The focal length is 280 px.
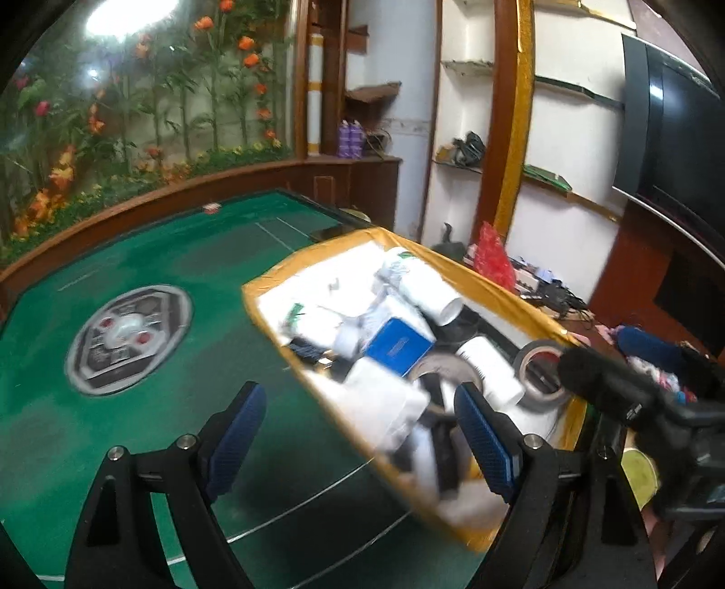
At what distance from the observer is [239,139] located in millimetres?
1119

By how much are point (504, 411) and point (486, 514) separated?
0.077 meters

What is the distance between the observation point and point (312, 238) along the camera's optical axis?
426 millimetres

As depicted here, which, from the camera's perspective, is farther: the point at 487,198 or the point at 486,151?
the point at 487,198

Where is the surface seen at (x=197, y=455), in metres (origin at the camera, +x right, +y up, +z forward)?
(-0.047, -0.043, 0.062)

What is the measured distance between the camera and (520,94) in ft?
2.467

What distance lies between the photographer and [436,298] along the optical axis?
205 mm

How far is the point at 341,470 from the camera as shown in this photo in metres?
0.158

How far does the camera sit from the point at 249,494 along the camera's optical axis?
0.138 metres

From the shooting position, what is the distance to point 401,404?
146 millimetres

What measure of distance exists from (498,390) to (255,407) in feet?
0.526

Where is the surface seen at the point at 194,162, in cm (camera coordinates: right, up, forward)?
(-77.6, 67.5, 101.5)

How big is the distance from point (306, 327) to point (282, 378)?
0.154 ft

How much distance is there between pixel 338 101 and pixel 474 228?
1002mm

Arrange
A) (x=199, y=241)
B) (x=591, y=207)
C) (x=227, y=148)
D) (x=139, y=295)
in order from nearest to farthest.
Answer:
(x=139, y=295) < (x=199, y=241) < (x=591, y=207) < (x=227, y=148)

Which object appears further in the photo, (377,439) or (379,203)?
(379,203)

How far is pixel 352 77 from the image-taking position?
4.379ft

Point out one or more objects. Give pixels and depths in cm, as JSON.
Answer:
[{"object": "green table", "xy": [135, 407], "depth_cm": 17.1}]
